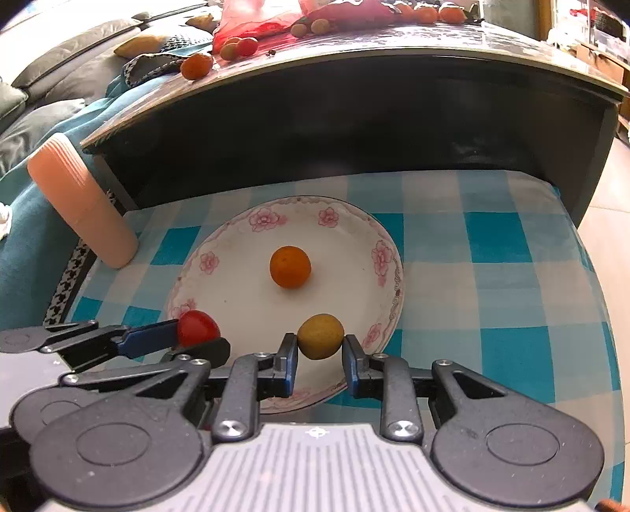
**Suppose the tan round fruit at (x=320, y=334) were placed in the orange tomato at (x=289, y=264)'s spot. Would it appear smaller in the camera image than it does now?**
yes

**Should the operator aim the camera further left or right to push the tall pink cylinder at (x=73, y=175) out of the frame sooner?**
right

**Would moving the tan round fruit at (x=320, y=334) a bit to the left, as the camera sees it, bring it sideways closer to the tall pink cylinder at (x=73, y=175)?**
yes

